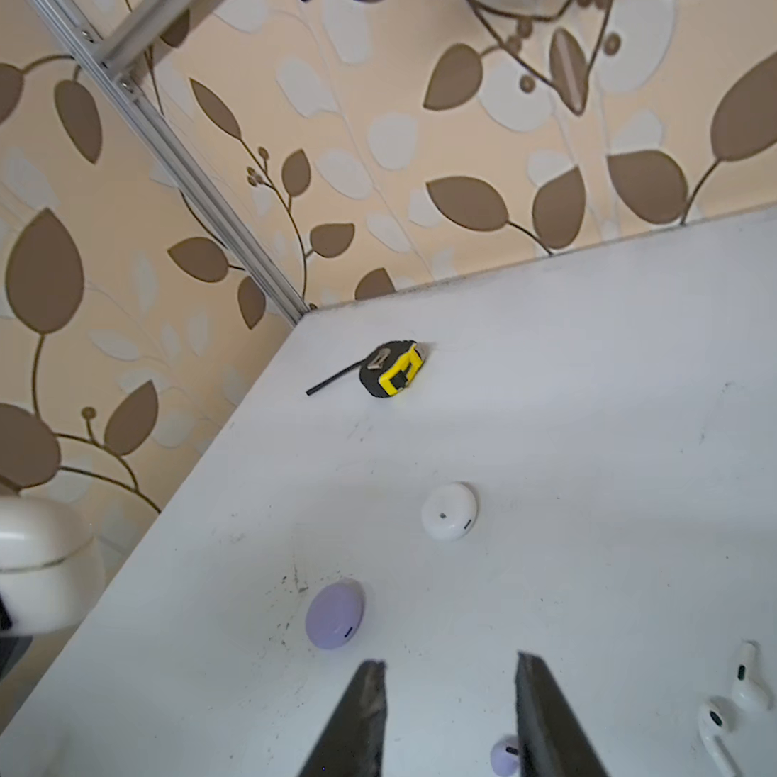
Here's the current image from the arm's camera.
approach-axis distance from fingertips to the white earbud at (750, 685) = 10.3 cm
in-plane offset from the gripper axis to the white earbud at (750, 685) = 15.9 cm right / 14.0 cm down
